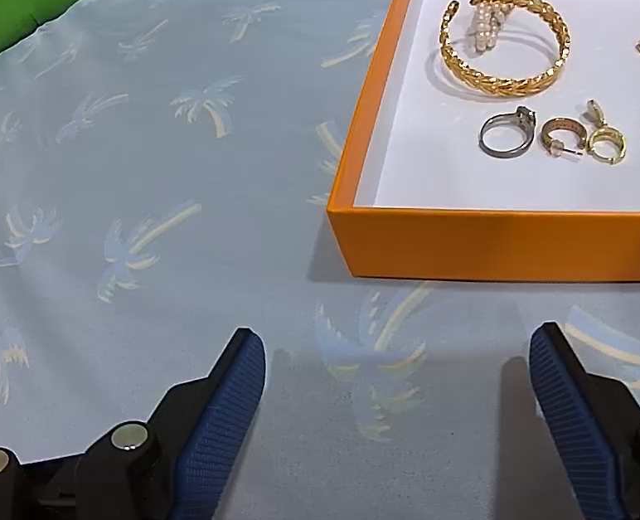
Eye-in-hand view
point (77, 8) camera depth	42.1 centimeters
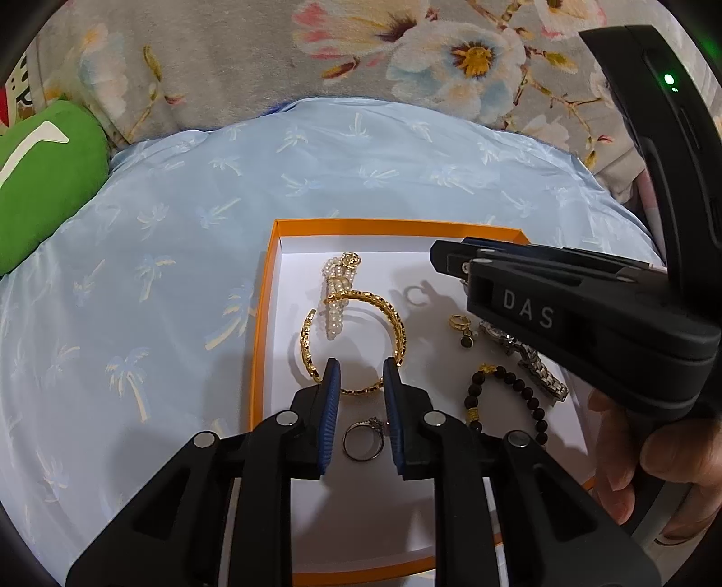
point (275, 337) camera depth	15.7 centimeters
